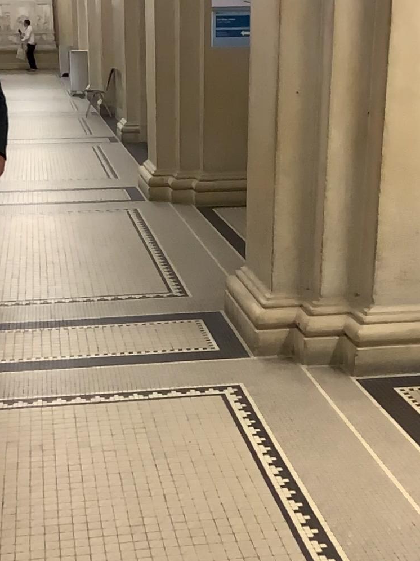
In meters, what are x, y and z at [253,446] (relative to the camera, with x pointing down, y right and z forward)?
(0.60, 0.16, 3.28)

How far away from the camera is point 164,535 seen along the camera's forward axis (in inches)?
105

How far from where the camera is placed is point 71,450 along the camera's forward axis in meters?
3.22

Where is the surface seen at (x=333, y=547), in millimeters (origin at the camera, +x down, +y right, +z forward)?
(779, 359, 2620)

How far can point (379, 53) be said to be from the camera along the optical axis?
3.81 meters

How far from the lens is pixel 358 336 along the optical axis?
397 cm

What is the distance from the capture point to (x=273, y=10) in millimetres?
4040

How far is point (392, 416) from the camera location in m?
3.57

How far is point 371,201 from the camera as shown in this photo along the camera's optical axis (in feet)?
13.0

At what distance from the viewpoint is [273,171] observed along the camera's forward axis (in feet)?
14.0

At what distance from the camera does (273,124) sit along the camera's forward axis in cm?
423
